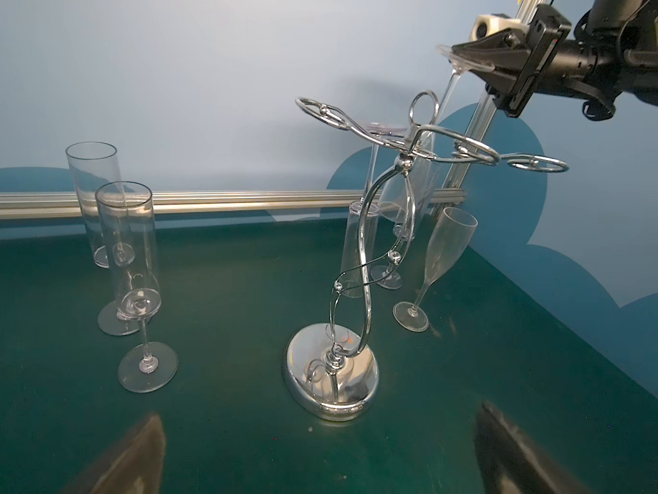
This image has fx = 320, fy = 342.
Moving straight along its axis, the tool tip reaches the level of the champagne flute at column 454, row 227 after 37.3 cm.
With respect to the fingers, the champagne flute at column 454, row 227 is located on the right.
